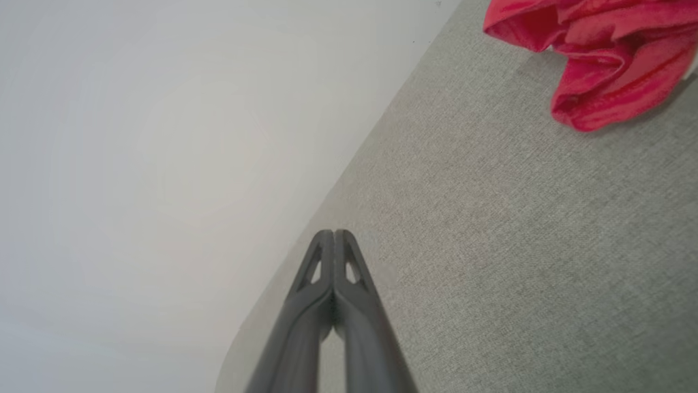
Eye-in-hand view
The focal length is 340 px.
- distance from camera to the surface at (330,114)? (Unit: cm) Just the number.
= 62.4
- Of the two, the surface at (487,242) and the surface at (73,62), which is closest to the camera?
= surface at (487,242)
- What's the depth to the surface at (491,149)? (Unit: cm) Just the number.
= 21.8
